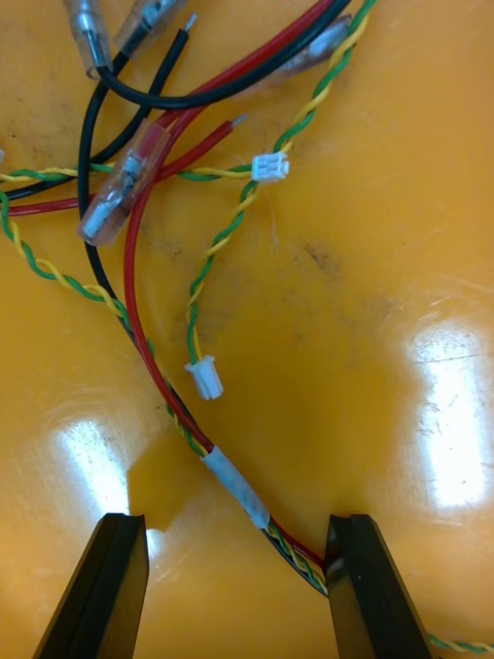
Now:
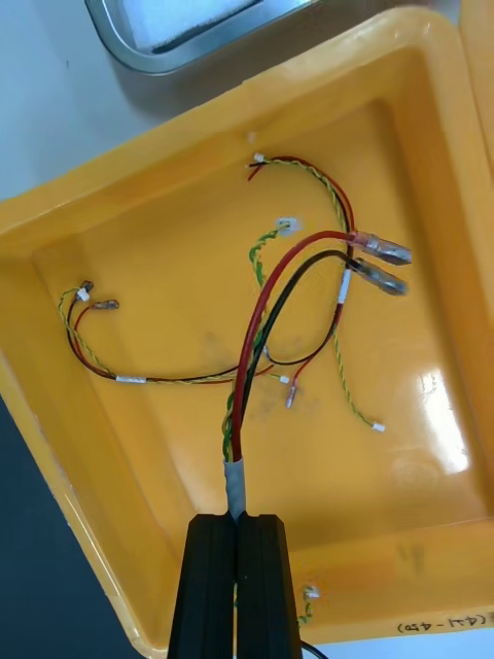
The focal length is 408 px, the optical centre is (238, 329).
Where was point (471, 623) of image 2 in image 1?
out of view
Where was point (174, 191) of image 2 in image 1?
out of view
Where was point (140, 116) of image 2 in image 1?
out of view
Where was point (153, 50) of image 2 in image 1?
out of view
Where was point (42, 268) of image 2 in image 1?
out of view
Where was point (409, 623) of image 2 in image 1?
out of view
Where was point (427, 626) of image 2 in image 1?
out of view
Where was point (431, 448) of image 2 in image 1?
out of view
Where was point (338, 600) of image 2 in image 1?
out of view
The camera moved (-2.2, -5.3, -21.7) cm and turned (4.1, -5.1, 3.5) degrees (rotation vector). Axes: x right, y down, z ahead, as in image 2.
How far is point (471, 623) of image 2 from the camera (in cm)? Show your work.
Match in image 1: out of view, so can't triangulate
Depth by eye ≈ 24.8 cm
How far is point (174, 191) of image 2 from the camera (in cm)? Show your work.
Match in image 1: out of view, so can't triangulate
Depth by eye ≈ 27.1 cm
